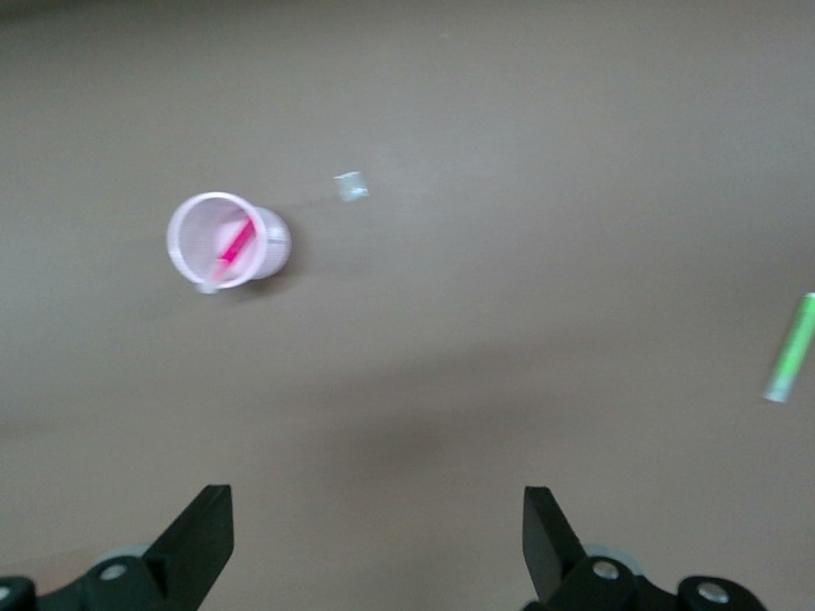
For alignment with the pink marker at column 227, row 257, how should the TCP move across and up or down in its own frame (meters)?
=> 0.171 m to the left, then 0.086 m up
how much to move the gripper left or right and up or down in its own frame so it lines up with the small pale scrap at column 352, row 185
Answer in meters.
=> 0.056 m to the left, then 0.167 m up
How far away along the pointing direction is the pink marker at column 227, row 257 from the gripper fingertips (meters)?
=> Approx. 0.328 m
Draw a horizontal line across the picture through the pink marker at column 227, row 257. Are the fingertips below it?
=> Yes
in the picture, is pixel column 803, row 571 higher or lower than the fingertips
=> Lower
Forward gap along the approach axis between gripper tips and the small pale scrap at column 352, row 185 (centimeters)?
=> Approx. 39.8 cm
